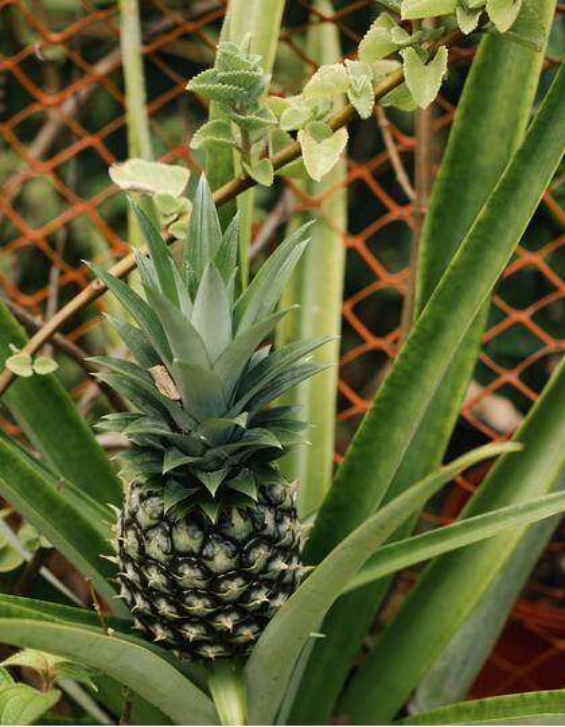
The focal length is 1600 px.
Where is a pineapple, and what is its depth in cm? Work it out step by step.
Pixel: (206, 440)
Endpoints: (202, 178), (206, 659)
Span in pixels = √((206 - 202)² + (659 - 178)²) = 481 px
Physical span ≈ 27.0 cm
Distance from the camera = focal length · physical span / span in pixels = 1600 · 27.0 / 481 = 89.8 cm
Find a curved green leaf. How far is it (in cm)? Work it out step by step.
Pixel: (331, 587)
Endpoints: (248, 687), (487, 444)
Span in pixels = √((487 - 248)² + (687 - 444)²) = 341 px
Physical span ≈ 18.5 cm
Distance from the camera = focal length · physical span / span in pixels = 1600 · 18.5 / 341 = 86.8 cm
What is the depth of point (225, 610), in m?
0.913
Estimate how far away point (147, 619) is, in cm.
94.7
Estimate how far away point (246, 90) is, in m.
0.918
